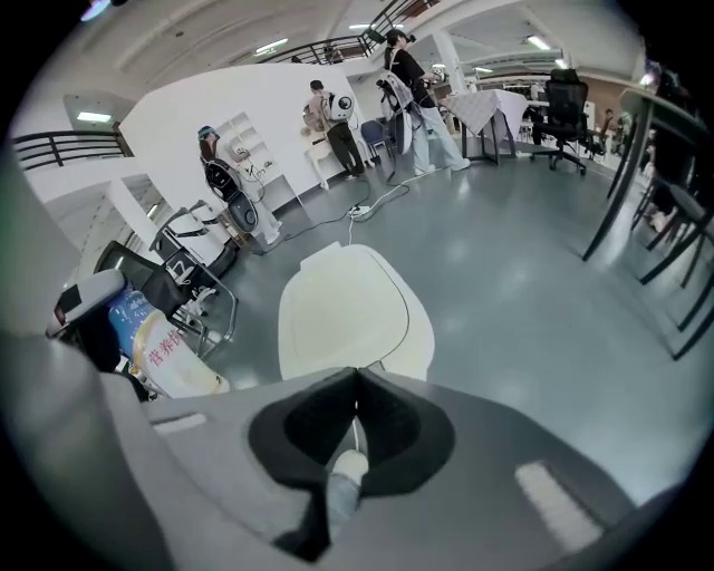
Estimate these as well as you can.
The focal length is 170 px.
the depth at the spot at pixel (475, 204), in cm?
93cm

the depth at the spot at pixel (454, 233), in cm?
83cm

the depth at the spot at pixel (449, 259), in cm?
73cm

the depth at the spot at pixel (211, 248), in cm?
175cm

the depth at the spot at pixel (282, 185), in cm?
267cm

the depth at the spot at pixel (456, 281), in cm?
64cm

